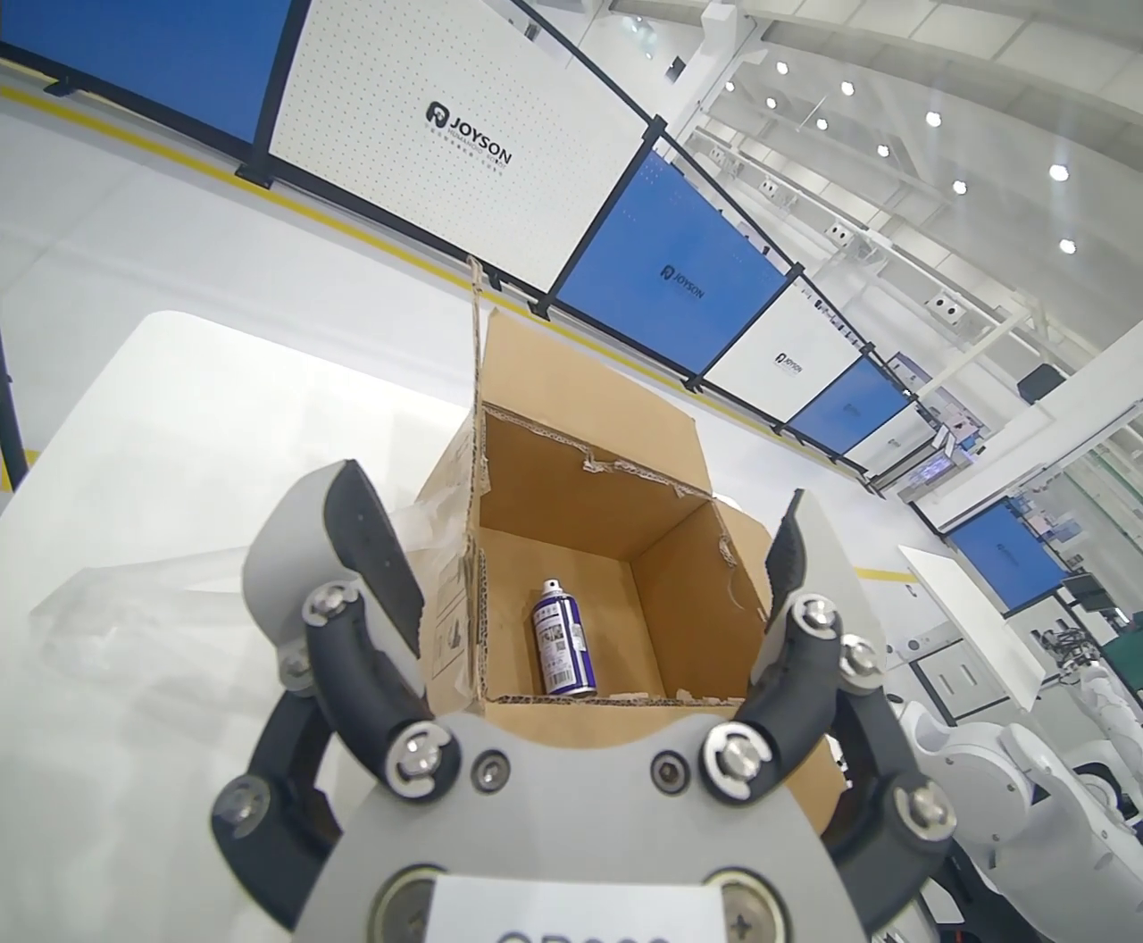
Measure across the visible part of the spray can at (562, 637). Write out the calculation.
Physical size ≈ 4.4 cm
Endpoints: (536, 643), (583, 633)
Size in the image = sqrt((583 - 536)^2 + (643 - 633)^2) = 48 px
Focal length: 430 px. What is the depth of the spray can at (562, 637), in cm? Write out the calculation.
Depth = focal length * physical size / size in the image = 430 * 4.4 / 48 = 39.4 cm
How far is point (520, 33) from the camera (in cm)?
165.2
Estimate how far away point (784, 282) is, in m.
2.94
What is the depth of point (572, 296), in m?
2.65
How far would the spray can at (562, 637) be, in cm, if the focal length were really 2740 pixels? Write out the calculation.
Depth = focal length * physical size / size in the image = 2740 * 4.4 / 48 = 251.2 cm
